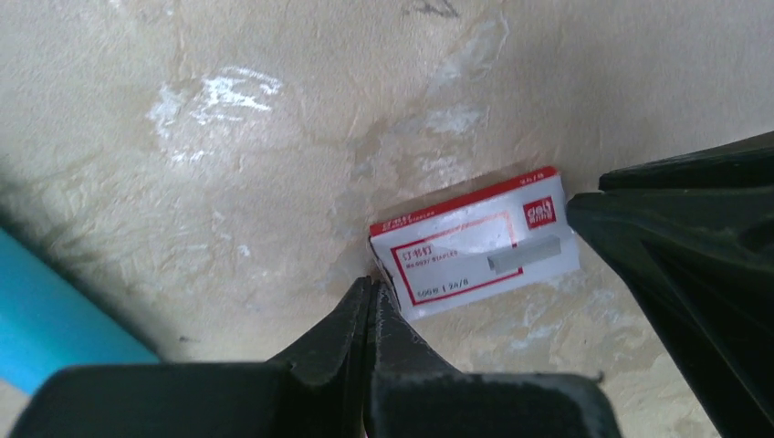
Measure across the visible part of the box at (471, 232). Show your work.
Real size ≈ 3.9 cm
Endpoints: (460, 196), (492, 295)
Size in pixels = √((492 − 460)² + (295 − 196)²) = 104 px
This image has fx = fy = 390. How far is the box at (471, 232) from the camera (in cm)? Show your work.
Depth = focal length × real size ÷ size in pixels = 390 × 3.9 ÷ 104 = 14.6 cm
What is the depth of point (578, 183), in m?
0.143
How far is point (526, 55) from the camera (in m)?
0.126
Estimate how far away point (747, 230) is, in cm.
6.5
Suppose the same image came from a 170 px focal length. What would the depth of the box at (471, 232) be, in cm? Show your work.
Depth = focal length × real size ÷ size in pixels = 170 × 3.9 ÷ 104 = 6.4 cm
